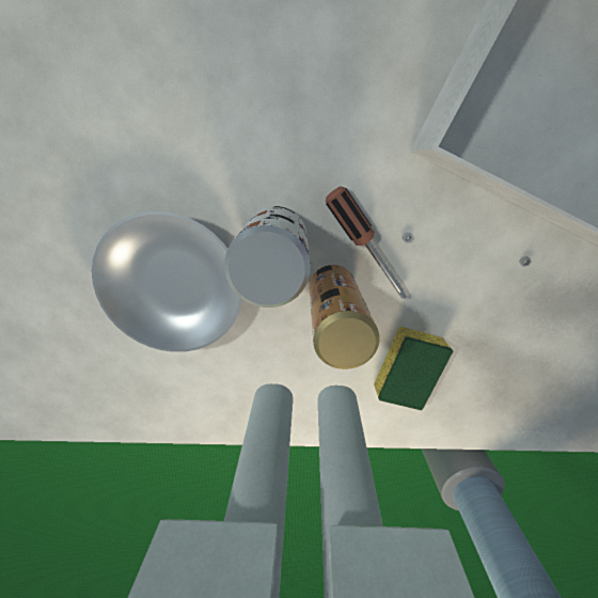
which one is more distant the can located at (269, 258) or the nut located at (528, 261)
the nut
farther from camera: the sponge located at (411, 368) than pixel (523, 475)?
nope
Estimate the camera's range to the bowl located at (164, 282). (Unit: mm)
around 385 mm
